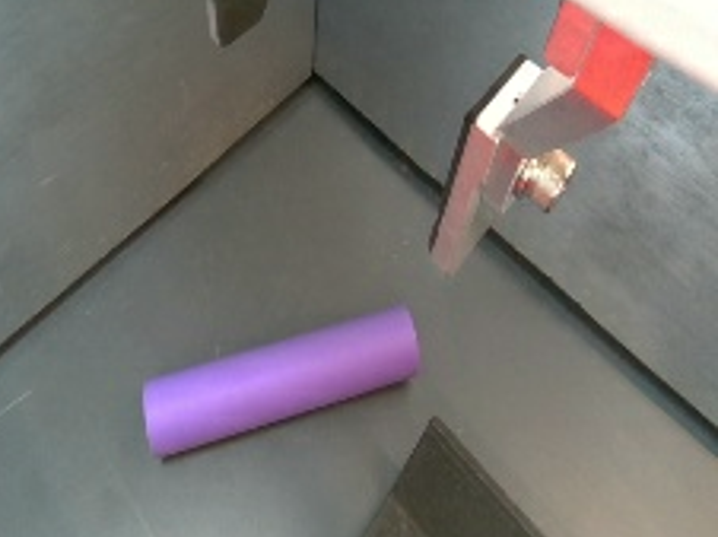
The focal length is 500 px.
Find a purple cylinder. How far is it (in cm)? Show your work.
Pixel: (284, 382)
Opposite edges: (148, 422), (419, 338)
Apparent span = sqrt((419 - 148)^2 + (422 - 338)^2) = 284 px
True span: about 14.9 cm
Distance = focal length * true span / apparent span = 500 * 14.9 / 284 = 26.2 cm
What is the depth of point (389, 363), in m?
0.276
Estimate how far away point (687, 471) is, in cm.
27.5
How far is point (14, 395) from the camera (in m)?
0.295
